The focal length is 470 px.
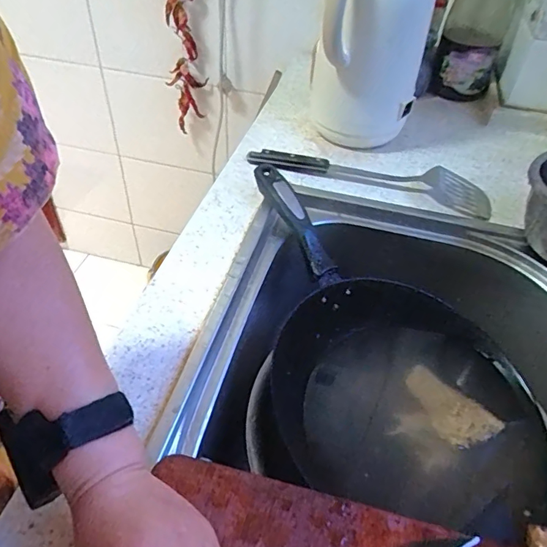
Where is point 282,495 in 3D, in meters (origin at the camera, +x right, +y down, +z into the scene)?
(0.007, 0.161, 0.341)

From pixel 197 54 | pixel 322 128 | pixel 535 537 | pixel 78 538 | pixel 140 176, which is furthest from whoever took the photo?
pixel 140 176

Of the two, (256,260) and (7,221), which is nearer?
(7,221)

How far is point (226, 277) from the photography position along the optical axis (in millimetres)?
527

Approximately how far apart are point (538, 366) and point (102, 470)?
1.722 feet

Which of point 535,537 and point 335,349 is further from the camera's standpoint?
point 335,349

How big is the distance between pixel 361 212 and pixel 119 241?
1.108 meters

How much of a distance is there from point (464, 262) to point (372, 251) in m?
0.120

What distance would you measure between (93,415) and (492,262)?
51.3cm

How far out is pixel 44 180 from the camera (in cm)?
25.6

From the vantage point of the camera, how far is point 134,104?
1181 mm

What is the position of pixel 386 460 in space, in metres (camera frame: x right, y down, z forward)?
(0.124, 0.204, 0.514)

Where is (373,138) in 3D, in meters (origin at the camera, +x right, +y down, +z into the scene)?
(0.160, -0.215, 0.750)

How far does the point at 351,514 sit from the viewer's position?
0.333m

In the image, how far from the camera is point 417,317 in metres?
0.631

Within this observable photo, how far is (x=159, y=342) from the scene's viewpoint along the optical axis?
46.5cm

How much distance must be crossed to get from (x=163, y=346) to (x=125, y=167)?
1.011m

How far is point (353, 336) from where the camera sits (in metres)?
0.604

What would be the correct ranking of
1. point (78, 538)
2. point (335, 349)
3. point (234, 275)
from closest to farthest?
point (78, 538), point (234, 275), point (335, 349)

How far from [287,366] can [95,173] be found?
43.15 inches

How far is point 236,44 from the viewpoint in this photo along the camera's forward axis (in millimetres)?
1005

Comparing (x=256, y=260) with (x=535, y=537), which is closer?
(x=535, y=537)

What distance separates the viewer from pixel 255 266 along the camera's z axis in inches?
21.30
